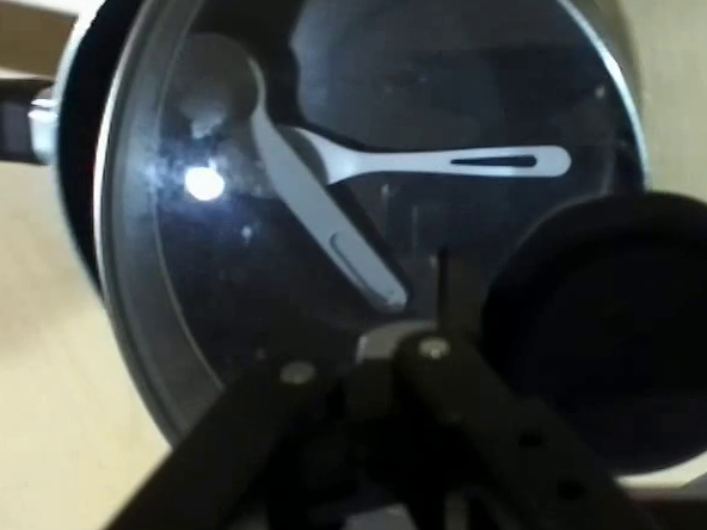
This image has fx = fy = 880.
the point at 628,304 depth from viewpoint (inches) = 5.7
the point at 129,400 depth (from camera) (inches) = 18.7
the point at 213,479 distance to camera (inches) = 3.9
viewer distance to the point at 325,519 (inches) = 4.7
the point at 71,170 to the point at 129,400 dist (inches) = 7.2
